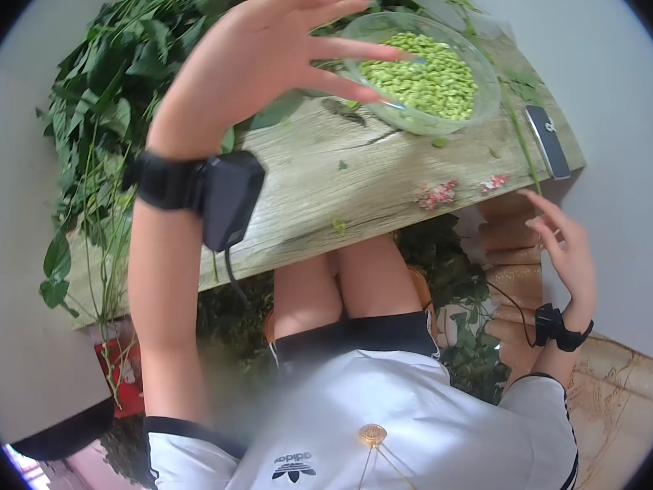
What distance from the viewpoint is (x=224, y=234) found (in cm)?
15.6

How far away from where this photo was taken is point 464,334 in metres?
0.994

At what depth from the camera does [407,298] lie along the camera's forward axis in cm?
48.6

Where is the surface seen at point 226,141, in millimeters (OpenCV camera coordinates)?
(-137, -142, 303)

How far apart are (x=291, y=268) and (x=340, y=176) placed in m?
0.230

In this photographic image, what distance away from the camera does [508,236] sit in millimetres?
773

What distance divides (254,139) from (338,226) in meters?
0.171

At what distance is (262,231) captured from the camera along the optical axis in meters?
0.308

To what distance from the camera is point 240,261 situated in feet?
1.011

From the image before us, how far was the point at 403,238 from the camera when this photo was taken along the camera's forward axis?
1061 millimetres

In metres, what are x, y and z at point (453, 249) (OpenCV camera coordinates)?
(0.570, 0.019, 1.022)

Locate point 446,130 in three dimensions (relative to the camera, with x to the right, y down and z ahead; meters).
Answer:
(0.174, -0.166, 0.306)

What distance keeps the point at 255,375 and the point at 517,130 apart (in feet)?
3.639

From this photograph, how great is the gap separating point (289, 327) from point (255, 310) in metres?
0.505

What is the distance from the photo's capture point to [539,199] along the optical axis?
0.224m

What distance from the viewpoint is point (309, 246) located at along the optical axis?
305 mm
